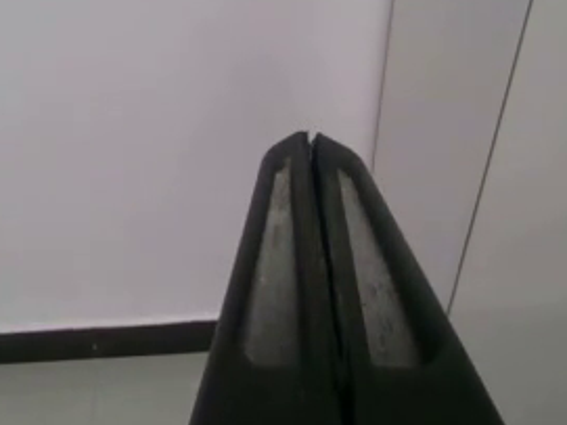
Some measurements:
[request] Which is the more faraway one, pixel [24, 103] or pixel [40, 256]?
(a) pixel [40, 256]
(b) pixel [24, 103]
[reply] (a)
[request] please estimate depth for pixel [427, 101]
(a) 116cm
(b) 54cm
[reply] (b)
[request] the depth at pixel [321, 95]?
(a) 66cm
(b) 37cm
(c) 21cm
[reply] (a)
[request] Which one is deeper in the image, pixel [19, 350] or pixel [465, 120]?
(a) pixel [19, 350]
(b) pixel [465, 120]
[reply] (a)
[request] camera to pixel [515, 409] distance pls
(a) 47cm
(b) 67cm
[reply] (b)
